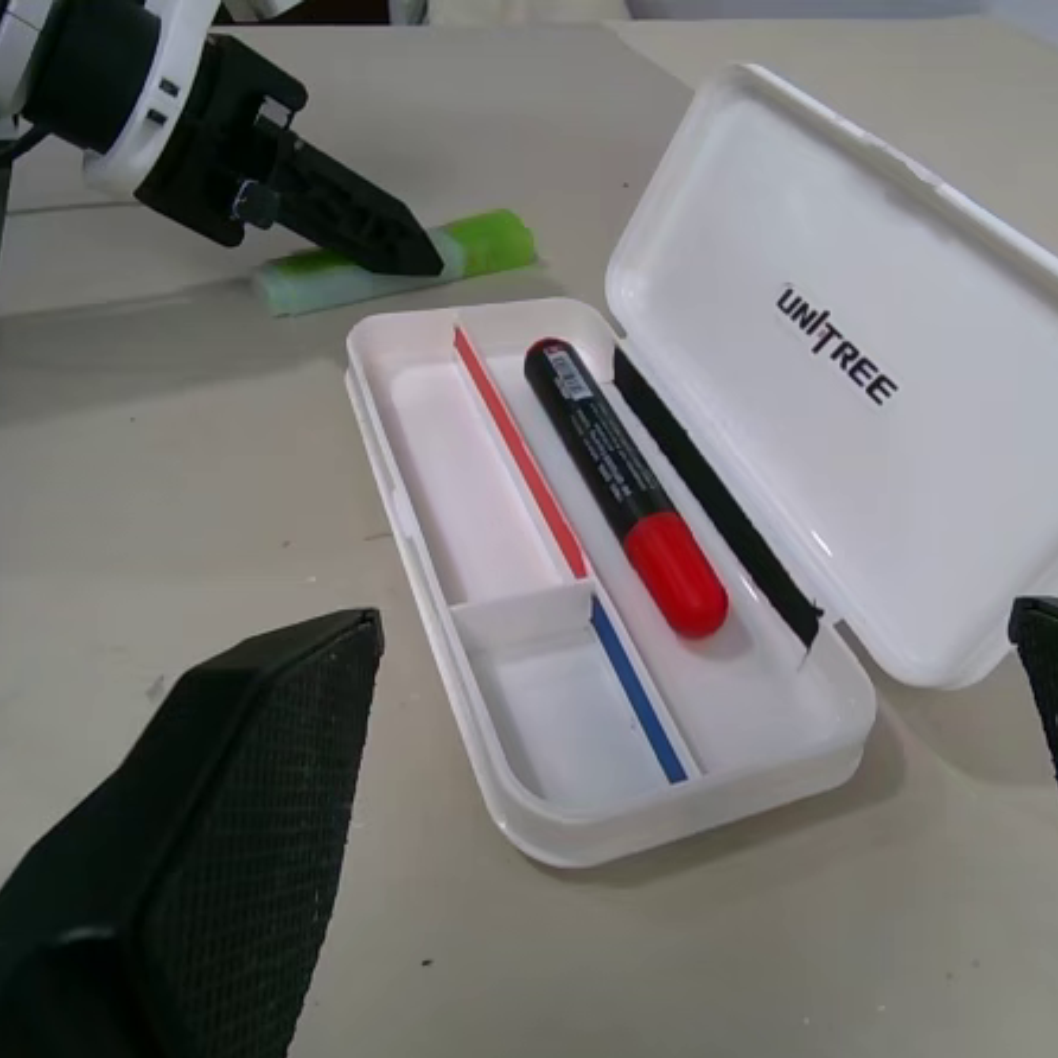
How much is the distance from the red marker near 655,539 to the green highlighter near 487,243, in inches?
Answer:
My estimate is 7.9 inches.
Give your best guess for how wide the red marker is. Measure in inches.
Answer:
0.6 inches
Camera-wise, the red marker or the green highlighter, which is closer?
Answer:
Going with the red marker.
